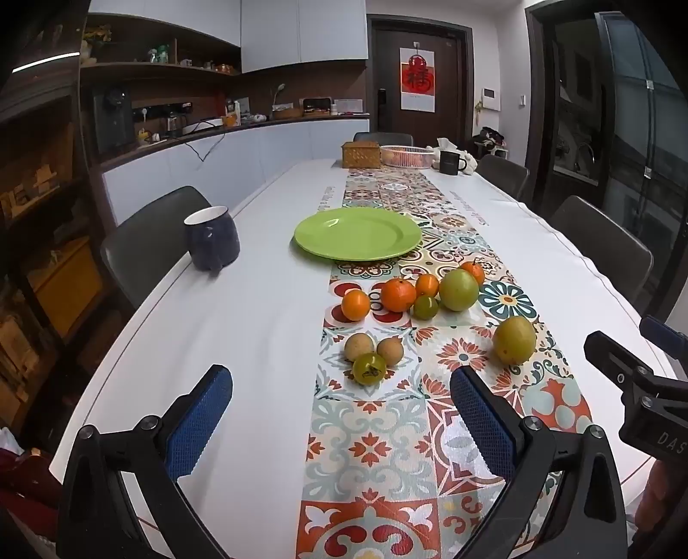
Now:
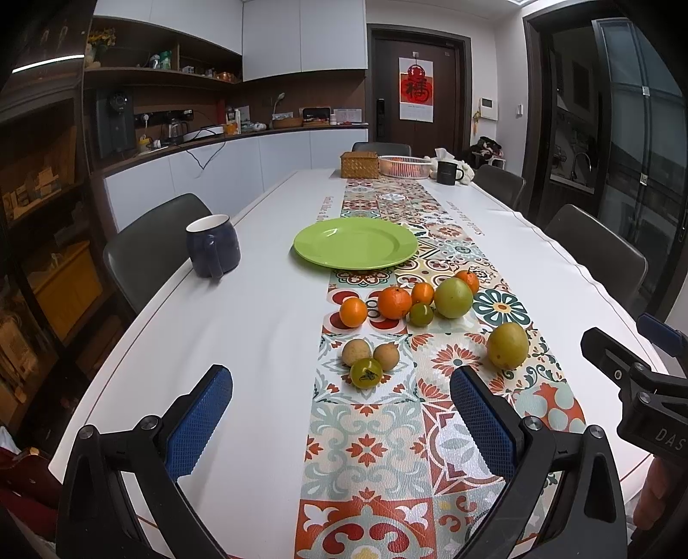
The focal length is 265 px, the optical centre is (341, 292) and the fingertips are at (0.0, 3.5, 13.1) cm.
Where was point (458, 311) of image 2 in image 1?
[463, 304]
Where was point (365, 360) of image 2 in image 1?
[368, 355]
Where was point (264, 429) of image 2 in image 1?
[264, 428]
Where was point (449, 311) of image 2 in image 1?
[454, 303]
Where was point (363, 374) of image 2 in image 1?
[366, 370]
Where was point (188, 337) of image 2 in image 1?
[186, 332]
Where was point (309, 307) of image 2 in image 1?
[310, 300]
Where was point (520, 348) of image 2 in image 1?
[527, 343]
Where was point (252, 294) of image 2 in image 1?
[252, 287]
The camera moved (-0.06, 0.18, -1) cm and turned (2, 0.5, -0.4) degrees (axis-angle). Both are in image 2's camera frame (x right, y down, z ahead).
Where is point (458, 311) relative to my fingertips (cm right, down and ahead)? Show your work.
Same point in image 1: (463, 304)
Lens distortion: small
With the camera's turn undone = (463, 304) rotated by (-2, -0.5, 0.4) degrees = (460, 314)
Shift in y = 314 - 311 = 3 px, too small to triangulate
Depth by eye ≈ 29.1 cm
Right of the camera ≈ 13.8 cm
Down from the camera ≈ 2.3 cm
From the fingertips = (right, down, depth) - fingertips = (13.8, 2.3, 29.1) - (0.0, 3.5, 13.1) = (13.8, -1.2, 16.0) cm
Between the fingers? no
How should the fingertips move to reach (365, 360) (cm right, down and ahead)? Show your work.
Same point in image 1: (368, 355)
Lens distortion: small
With the camera's turn undone = (368, 355) rotated by (-2, -0.5, 0.4) degrees = (365, 365)
Shift in y = 365 - 360 = 5 px, too small to triangulate
Depth by eye ≈ 23.5 cm
Right of the camera ≈ 2.2 cm
Down from the camera ≈ 6.2 cm
From the fingertips = (right, down, depth) - fingertips = (2.2, 6.2, 23.5) - (0.0, 3.5, 13.1) = (2.2, 2.7, 10.4) cm
Between the fingers? no
